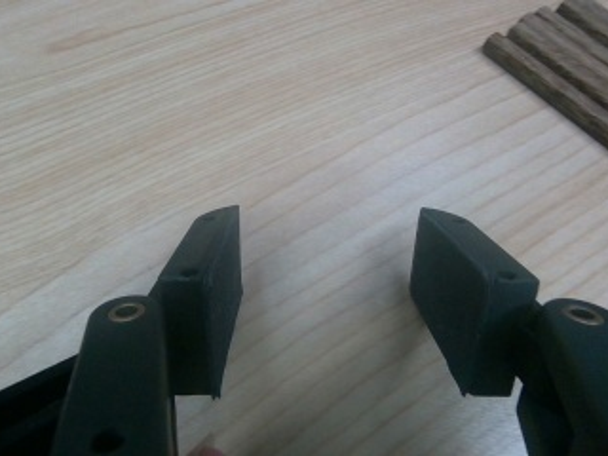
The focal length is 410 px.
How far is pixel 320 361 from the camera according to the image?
10.2 cm

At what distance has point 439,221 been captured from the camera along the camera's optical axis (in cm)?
8.8

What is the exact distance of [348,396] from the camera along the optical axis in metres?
0.098

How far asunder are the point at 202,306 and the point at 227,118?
84 mm

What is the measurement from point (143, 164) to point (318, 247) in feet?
0.203

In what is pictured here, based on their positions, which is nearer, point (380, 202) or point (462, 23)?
point (380, 202)

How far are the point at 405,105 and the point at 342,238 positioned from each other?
5.5 cm

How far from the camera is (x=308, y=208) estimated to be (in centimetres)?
12.2

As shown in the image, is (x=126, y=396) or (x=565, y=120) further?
(x=565, y=120)

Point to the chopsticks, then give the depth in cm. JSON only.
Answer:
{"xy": [601, 94], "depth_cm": 13.5}

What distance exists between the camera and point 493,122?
0.137 meters

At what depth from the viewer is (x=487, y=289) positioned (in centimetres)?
7.0

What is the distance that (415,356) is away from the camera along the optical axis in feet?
0.336

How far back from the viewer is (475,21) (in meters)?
0.160

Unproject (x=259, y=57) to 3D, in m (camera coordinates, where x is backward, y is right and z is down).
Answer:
(-0.151, -0.016, -0.063)

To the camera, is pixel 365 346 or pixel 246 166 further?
pixel 246 166

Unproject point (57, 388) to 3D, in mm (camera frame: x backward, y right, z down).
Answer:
(-64, -39, 26)

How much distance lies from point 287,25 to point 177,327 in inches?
5.17
